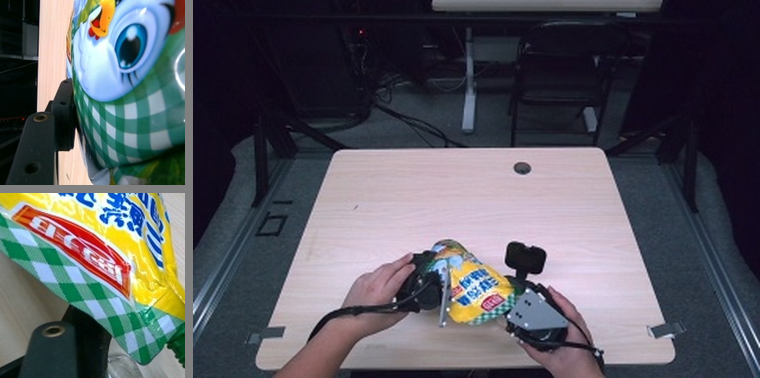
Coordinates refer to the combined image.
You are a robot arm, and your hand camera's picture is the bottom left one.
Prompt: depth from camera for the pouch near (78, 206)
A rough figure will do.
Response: approximately 79 mm

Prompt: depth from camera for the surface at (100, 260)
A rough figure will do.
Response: approximately 77 mm

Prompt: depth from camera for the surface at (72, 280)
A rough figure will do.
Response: approximately 76 mm

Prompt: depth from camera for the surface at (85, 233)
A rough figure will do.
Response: approximately 77 mm

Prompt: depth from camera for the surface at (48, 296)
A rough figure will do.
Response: approximately 232 mm

